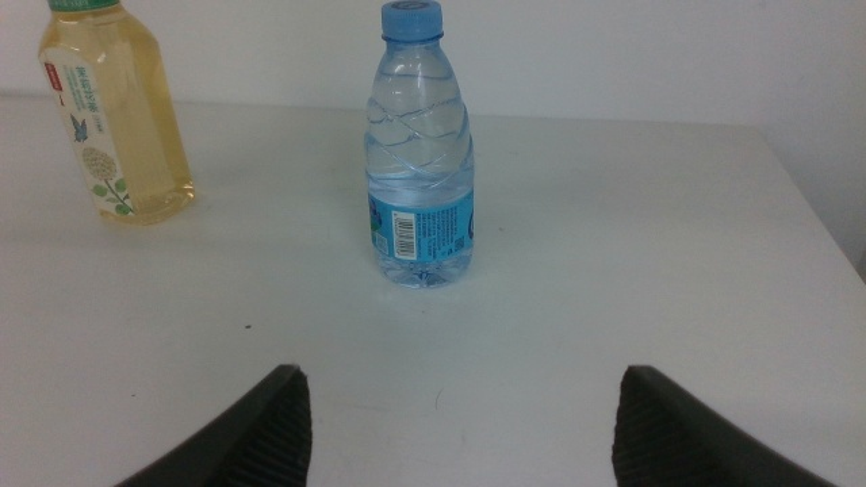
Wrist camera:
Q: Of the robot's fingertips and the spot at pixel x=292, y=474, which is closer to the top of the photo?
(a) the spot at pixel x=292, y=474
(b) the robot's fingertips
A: b
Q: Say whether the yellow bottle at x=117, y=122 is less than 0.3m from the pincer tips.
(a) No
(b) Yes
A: a
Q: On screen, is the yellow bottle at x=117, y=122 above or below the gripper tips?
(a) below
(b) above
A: b
